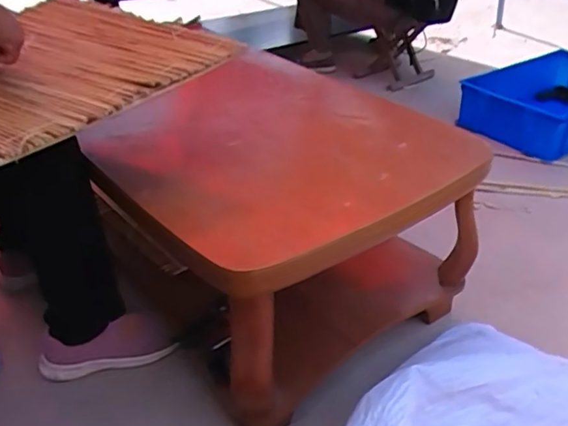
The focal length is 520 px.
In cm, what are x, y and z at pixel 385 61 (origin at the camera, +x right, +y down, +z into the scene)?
(40.3, -60.2, 204.7)

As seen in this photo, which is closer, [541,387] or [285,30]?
[541,387]

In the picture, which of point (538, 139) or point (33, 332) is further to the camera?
point (538, 139)

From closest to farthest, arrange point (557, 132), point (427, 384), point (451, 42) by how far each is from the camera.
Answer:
1. point (427, 384)
2. point (557, 132)
3. point (451, 42)

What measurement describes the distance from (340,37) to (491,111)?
2.656 ft

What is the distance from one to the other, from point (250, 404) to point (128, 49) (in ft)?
1.979

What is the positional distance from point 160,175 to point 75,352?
36.4 cm

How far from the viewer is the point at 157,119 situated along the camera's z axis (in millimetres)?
922

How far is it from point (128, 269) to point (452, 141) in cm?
67.9

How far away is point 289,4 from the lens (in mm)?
2339

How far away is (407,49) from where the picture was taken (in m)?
1.982

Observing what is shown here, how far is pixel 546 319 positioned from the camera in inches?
39.92

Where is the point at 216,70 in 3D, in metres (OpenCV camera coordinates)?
(-0.104, -0.224, 0.830)

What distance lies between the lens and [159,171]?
105.4 centimetres

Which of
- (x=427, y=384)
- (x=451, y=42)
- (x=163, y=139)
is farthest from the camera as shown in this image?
(x=451, y=42)

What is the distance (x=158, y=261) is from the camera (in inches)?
42.06

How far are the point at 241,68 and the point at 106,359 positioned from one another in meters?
0.571

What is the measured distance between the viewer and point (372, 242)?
708 mm

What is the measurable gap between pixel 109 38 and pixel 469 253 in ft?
2.465

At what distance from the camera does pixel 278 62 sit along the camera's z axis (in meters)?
1.158

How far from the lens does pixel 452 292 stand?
986mm

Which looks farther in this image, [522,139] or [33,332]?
[522,139]

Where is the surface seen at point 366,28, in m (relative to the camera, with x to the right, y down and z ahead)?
(0.346, -0.769, 2.150)
